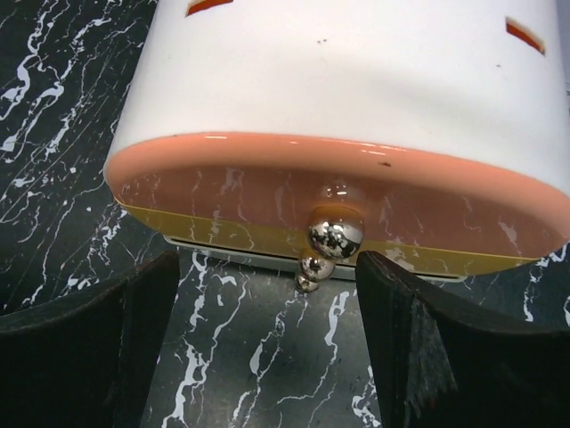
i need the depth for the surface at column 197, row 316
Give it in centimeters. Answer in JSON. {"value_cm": 33}
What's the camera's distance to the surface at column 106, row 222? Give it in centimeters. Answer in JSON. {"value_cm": 35}
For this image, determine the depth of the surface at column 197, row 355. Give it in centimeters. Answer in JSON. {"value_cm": 32}
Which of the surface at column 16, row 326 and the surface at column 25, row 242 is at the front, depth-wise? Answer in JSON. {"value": "surface at column 16, row 326"}
